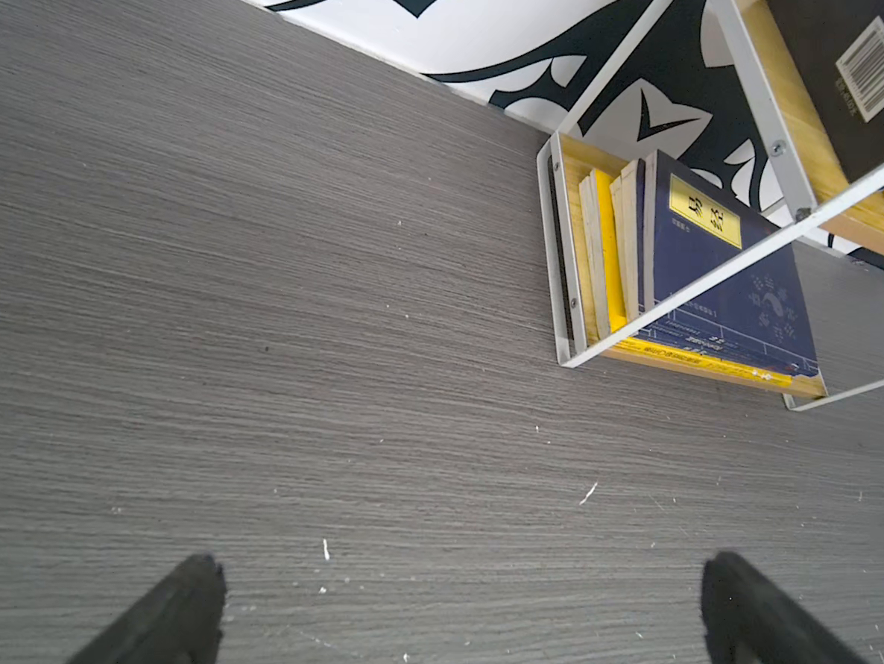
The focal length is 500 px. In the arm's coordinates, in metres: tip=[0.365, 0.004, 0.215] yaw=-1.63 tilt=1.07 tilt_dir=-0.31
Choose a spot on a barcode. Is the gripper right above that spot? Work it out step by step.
Barcode: pixel (875, 69)
Spot straight below the gripper: (286, 613)
Gap right in the image ≈ 0.208 m
Gap up in the image ≈ 0.213 m
Image right, in the arm's axes = (cos(yaw), sin(yaw)) = (cos(-1.63), sin(-1.63)) = (-0.059, -0.998)
Image up, in the arm's axes = (-sin(yaw), cos(yaw)) = (0.998, -0.059)
Move = gap right × image right + gap up × image up = 0.208 × (-0.059, -0.998) + 0.213 × (0.998, -0.059) = (0.200, -0.220) m
Goal = tip + move = (0.365, 0.004) + (0.200, -0.220) = (0.565, -0.216) m
Length of the move = √(0.200² + (-0.220)²) = 0.297 m
Lined up (within 0.02 m)? 0.297 ≥ 0.02, so no
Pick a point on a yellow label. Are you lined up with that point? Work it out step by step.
Yellow label: pixel (691, 202)
Spot straight below the gripper: (286, 613)
Gap right in the image ≈ 0.259 m
Gap up in the image ≈ 0.269 m
Image right, in the arm's axes = (cos(yaw), sin(yaw)) = (cos(-1.63), sin(-1.63)) = (-0.059, -0.998)
Image up, in the arm's axes = (-sin(yaw), cos(yaw)) = (0.998, -0.059)
Move = gap right × image right + gap up × image up = 0.259 × (-0.059, -0.998) + 0.269 × (0.998, -0.059) = (0.253, -0.274) m
Goal = tip + move = (0.365, 0.004) + (0.253, -0.274) = (0.618, -0.270) m
Length of the move = √(0.253² + (-0.274)²) = 0.373 m
Lined up (within 0.02 m)? 0.373 ≥ 0.02, so no
